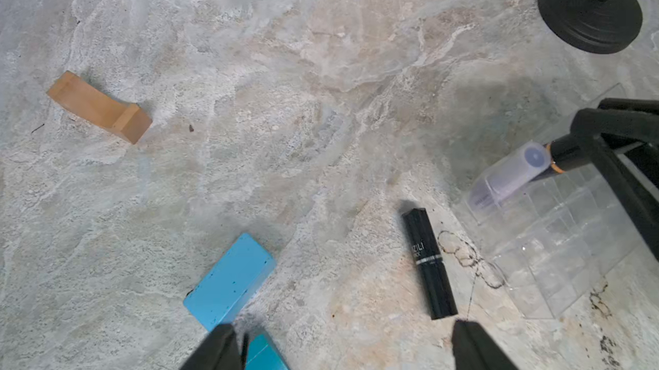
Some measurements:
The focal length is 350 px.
Question: Compute the distance between the fingertips and the black lipstick at 562,155. Roughly is fine. Reply in plain English.
Answer: Distance from the fingertips to the black lipstick at 562,155: 19 cm.

Question: Is the wooden block at 100,106 or the organizer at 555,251 nearer my end effector? Use a full sentence.
Answer: Between the wooden block at 100,106 and the organizer, the closer to the fingers is the organizer.

Question: am i left of the lilac lipstick at 509,176
Answer: Yes

Question: To center the gripper on the blue block at 231,284, go left or right? Use a full sentence.
Answer: Compared with the jaws, the blue block at 231,284 is off to the left.

Question: How far past the fingertips, in the pointing direction, is the lilac lipstick at 509,176? Roughly is fine. Use a full sentence.
Answer: In the pointing direction, the distance still to close between the jaws and the lilac lipstick at 509,176 is 14 cm.

